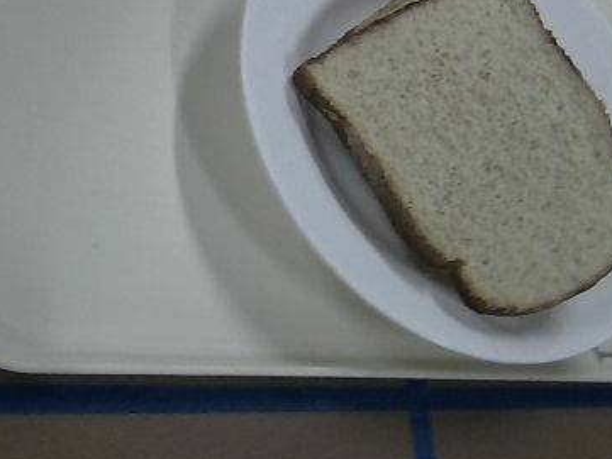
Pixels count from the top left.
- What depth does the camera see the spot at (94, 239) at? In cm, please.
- 28.7 cm
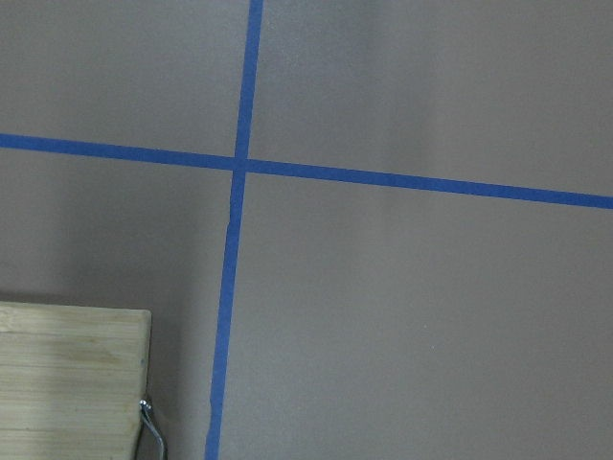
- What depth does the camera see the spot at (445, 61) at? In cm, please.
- 35.8 cm
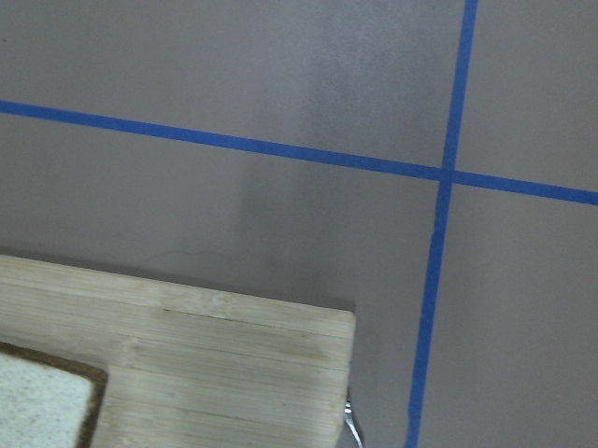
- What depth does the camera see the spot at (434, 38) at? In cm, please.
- 35.3 cm
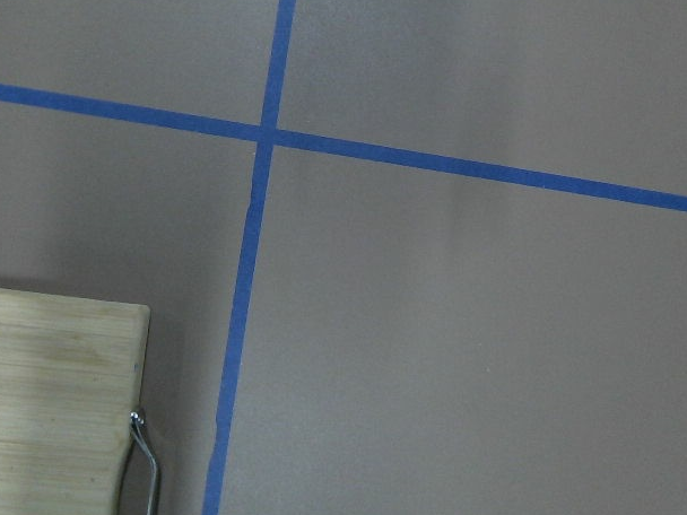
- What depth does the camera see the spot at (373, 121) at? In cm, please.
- 33.7 cm
